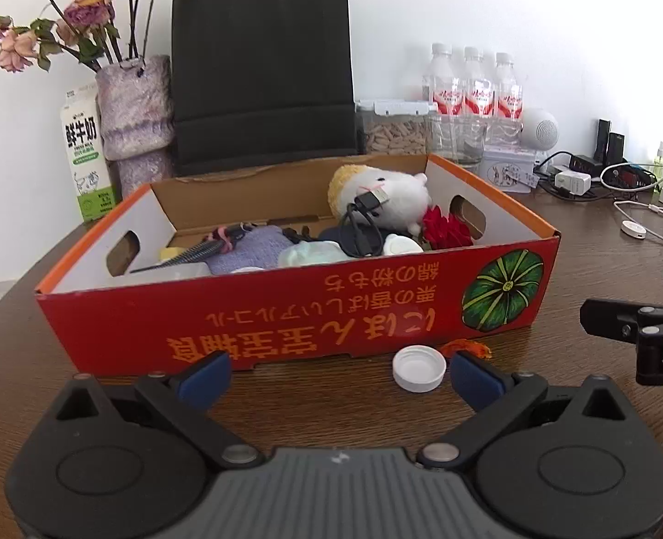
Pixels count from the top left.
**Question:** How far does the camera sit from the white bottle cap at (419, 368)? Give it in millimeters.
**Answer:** Approximately 183 mm.

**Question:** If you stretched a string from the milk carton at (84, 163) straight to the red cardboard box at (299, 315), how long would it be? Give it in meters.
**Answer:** Roughly 0.516 m.

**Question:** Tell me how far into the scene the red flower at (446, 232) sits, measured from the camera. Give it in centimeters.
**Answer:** Roughly 25.0 cm.

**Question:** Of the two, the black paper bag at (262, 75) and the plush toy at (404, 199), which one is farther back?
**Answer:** The black paper bag lies farther out.

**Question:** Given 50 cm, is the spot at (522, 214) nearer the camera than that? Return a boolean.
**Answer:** true

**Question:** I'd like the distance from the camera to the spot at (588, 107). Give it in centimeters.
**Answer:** Depth: 52.4 cm.

